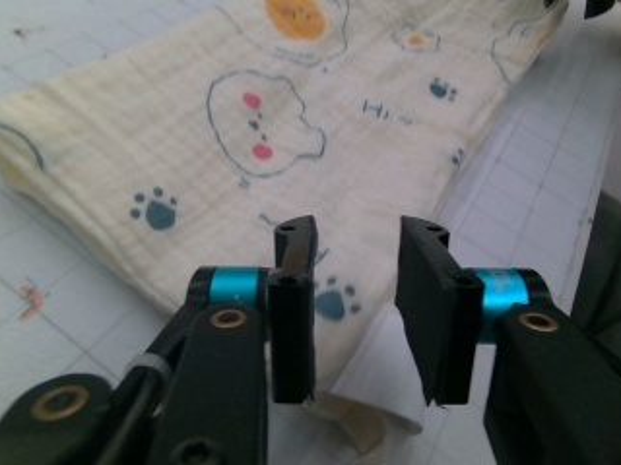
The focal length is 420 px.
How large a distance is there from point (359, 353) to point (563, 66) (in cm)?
27.5

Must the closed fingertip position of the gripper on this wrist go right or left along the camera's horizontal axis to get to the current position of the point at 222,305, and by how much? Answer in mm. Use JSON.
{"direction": "left", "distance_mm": 26}

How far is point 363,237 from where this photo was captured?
0.498 feet

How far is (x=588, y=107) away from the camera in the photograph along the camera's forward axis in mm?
264

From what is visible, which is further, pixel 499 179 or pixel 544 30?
pixel 544 30

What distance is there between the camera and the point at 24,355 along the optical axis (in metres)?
0.116

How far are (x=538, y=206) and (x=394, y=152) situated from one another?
7.4 cm

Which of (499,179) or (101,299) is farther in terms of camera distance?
(499,179)

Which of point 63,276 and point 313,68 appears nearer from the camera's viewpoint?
point 63,276

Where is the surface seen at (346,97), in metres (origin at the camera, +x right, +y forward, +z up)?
(0.018, 0.205, 0.066)

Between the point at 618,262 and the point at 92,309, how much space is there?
0.340m

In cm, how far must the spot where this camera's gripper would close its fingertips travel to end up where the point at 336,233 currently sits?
3.9

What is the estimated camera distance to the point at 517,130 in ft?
0.757

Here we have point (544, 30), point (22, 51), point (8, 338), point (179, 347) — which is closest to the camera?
point (179, 347)

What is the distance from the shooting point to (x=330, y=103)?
20.0 cm

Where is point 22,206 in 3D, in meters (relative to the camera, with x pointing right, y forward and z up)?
(-0.097, 0.142, 0.009)

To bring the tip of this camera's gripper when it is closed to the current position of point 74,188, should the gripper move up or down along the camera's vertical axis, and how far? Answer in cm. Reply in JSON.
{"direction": "up", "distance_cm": 2.2}

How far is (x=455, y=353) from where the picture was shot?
0.072 metres

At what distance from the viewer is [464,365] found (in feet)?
0.237

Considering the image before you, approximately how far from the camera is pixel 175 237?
0.132m

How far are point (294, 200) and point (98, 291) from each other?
2.92 inches

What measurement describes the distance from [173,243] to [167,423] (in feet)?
0.287

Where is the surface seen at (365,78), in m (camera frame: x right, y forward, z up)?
(0.029, 0.217, 0.080)

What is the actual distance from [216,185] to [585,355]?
0.421 ft

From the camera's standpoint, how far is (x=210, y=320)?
2.70 inches

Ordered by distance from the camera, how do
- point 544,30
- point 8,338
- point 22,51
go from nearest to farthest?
point 8,338, point 22,51, point 544,30

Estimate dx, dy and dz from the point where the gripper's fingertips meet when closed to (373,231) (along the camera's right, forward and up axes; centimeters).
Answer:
(1.2, 4.3, 0.8)
